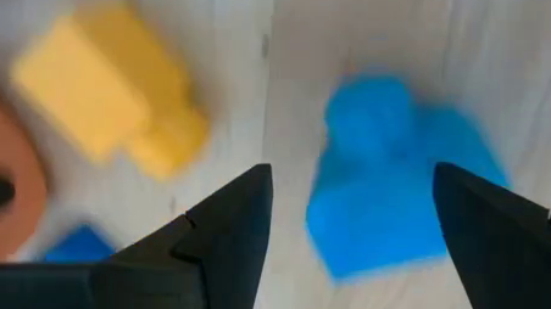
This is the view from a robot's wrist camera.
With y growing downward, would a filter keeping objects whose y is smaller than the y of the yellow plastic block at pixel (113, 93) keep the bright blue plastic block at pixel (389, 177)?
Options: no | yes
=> no
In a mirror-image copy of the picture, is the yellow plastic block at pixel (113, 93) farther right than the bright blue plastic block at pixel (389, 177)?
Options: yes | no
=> yes
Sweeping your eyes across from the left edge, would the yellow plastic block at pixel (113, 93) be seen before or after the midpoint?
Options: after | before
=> before
